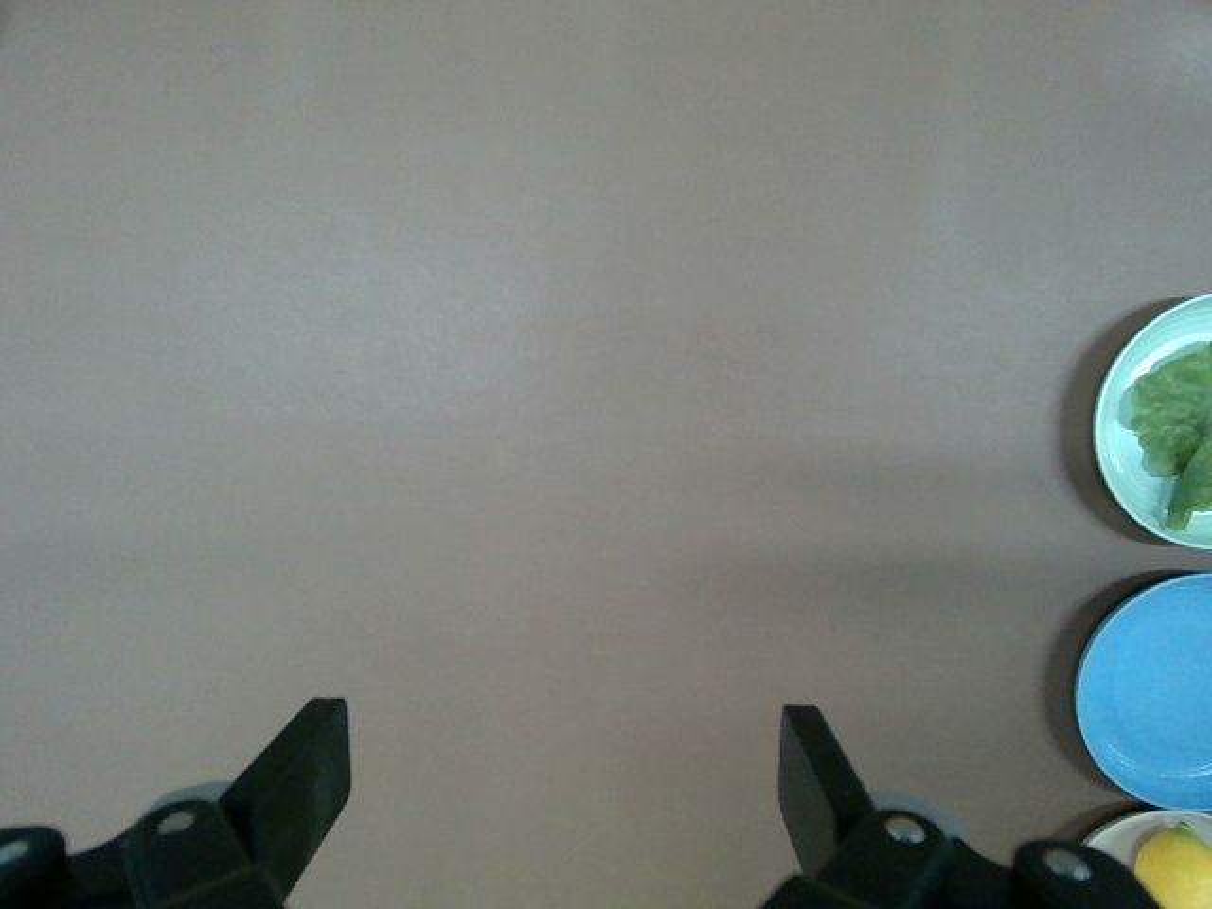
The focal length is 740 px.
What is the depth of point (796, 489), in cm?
59.9
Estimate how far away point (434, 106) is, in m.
0.573
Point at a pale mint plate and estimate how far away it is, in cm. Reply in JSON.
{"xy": [1142, 493], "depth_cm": 58.1}
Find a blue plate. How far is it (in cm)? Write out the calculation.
Pixel: (1146, 663)
Edges: (1143, 591), (1143, 800)
Size in pixels = 800 - 591 = 209 px
Real size ≈ 17.4 cm
Depth = focal length × real size / size in pixels = 740 × 17.4 / 209 = 61.6 cm
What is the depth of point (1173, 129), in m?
0.563
